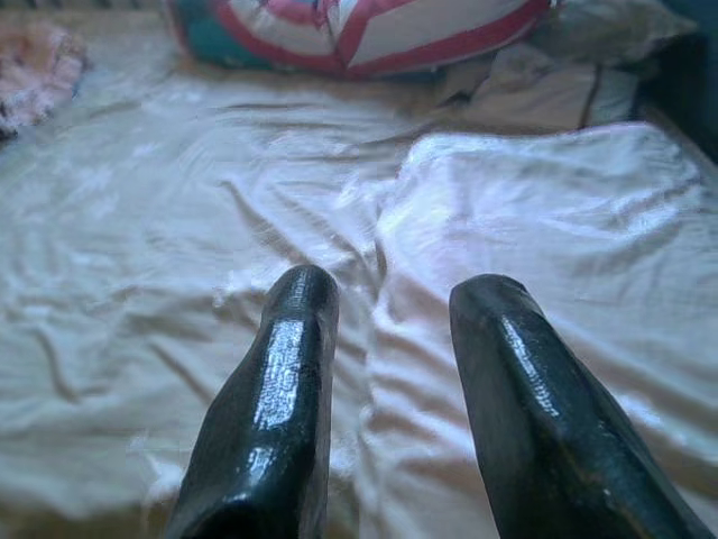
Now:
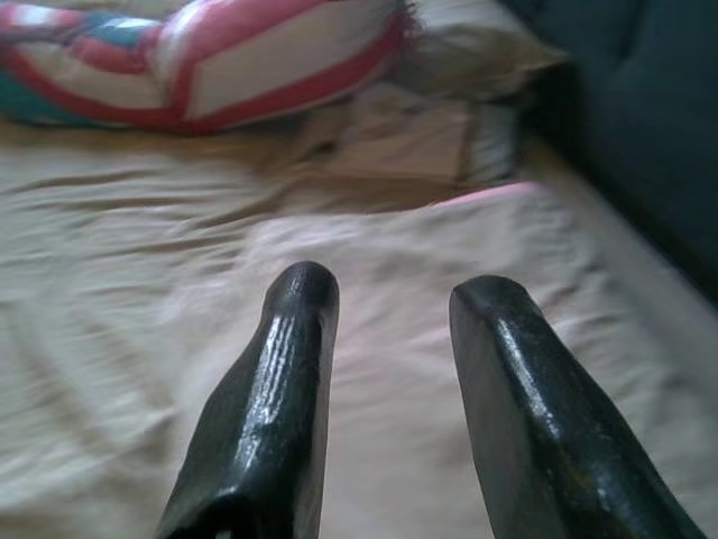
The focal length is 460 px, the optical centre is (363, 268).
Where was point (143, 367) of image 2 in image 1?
[330, 231]
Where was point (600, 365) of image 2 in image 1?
[697, 234]
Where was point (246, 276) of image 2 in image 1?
[415, 171]
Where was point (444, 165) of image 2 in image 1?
[567, 118]
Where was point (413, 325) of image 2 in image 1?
[550, 203]
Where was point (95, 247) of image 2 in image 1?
[284, 153]
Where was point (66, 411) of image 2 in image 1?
[282, 249]
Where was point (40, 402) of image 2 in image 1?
[263, 242]
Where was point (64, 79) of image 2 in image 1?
[257, 27]
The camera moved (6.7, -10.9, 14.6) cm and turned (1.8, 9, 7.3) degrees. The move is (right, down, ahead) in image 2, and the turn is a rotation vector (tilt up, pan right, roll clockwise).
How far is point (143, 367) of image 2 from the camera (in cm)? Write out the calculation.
In image 1: (330, 231)
Lens distortion: small
Corrected for the turn = (330, 231) rotated by (-1.8, -9, -7.3) degrees = (253, 254)
Parallax in y = 254 - 367 = -113 px
Pixels from centre = 254 - 268 = -14 px
Depth = (focal length * move down - pixels from centre * move ahead) / parallax = (460 * (-10.9) - (-14) * 14.6) / (-113) = (-5014 - (-204.4)) / (-113) = -4809.6 / (-113) = 42.6 cm
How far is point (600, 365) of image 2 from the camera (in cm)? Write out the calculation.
In image 1: (697, 234)
Lens distortion: small
Corrected for the turn = (697, 234) rotated by (-1.8, -9, -7.3) degrees = (591, 217)
Parallax in y = 217 - 365 = -148 px
Pixels from centre = 217 - 268 = -51 px
Depth = (focal length * move down - pixels from centre * move ahead) / parallax = (460 * (-10.9) - (-51) * 14.6) / (-148) = (-5014 - (-744.6)) / (-148) = -4269.4 / (-148) = 28.8 cm
